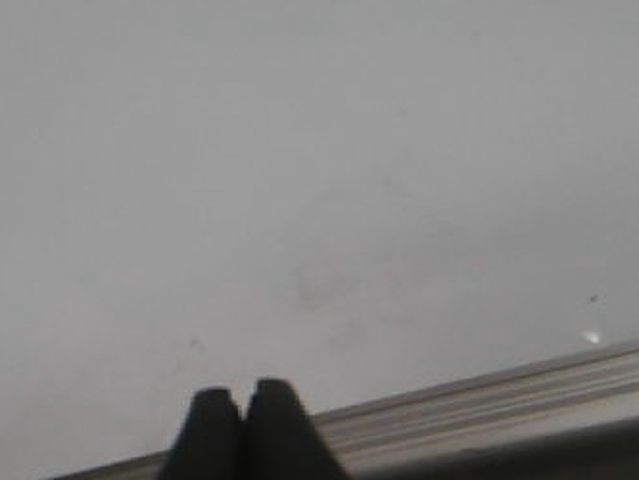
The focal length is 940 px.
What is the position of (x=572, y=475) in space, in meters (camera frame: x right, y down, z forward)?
(0.062, 0.058, 0.243)

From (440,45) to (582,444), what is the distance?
0.341 feet

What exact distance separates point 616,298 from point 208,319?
0.107 m

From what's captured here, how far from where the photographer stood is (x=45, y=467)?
28.0 centimetres

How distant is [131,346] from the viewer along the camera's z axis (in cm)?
27.3

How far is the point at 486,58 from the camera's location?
240 millimetres

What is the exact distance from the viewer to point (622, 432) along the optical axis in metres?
0.226

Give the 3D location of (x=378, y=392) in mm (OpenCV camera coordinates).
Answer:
(15, 39, 246)

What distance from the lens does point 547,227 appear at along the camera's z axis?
233 mm

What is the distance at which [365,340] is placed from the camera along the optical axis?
24.8 cm

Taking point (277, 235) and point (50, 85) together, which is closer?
point (277, 235)

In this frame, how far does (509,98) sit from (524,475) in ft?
0.308

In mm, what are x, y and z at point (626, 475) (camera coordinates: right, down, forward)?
(75, 58, 243)

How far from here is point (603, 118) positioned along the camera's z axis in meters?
0.230

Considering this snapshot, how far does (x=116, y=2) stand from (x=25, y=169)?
0.194 ft

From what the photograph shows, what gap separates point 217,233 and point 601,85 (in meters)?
0.108

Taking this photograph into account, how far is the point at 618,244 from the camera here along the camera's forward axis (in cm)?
22.8

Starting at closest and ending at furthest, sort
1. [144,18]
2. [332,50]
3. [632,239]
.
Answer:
[632,239] → [332,50] → [144,18]

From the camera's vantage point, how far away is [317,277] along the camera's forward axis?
0.833 ft

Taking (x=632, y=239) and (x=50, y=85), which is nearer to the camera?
(x=632, y=239)

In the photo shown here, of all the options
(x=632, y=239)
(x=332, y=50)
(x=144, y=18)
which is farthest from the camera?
(x=144, y=18)

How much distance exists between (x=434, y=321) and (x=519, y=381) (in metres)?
0.025

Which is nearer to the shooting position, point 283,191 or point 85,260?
point 283,191
